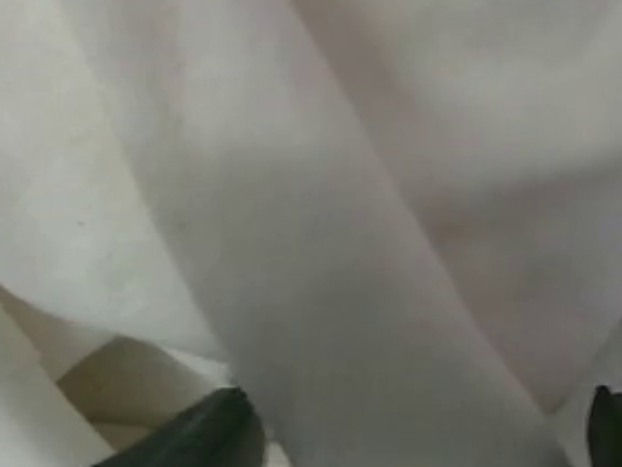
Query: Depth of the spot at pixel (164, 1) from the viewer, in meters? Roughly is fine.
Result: 0.11 meters.
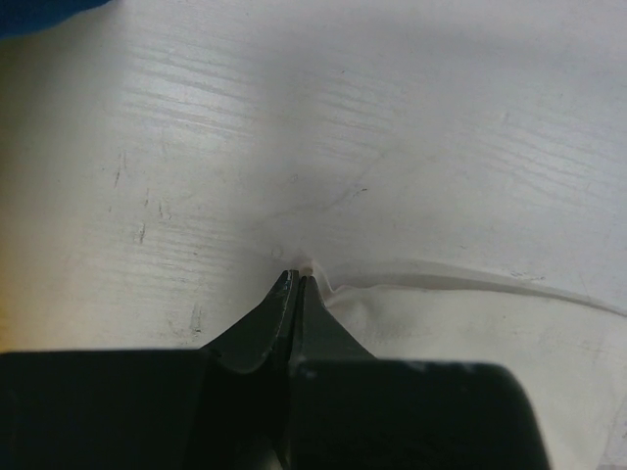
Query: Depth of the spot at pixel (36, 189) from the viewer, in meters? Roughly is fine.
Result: 0.14 meters.
